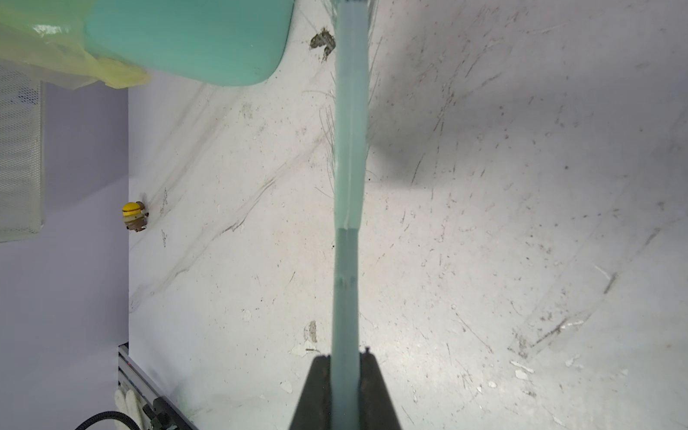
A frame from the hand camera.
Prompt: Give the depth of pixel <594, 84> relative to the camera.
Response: Around 0.147 metres.

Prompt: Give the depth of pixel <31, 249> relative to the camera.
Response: Around 0.524 metres.

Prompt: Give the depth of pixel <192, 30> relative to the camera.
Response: Around 0.220 metres.

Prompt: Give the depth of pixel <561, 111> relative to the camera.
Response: Around 0.155 metres.

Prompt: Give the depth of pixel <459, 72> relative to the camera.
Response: Around 0.186 metres.

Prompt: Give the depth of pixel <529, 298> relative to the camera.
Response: Around 0.168 metres.

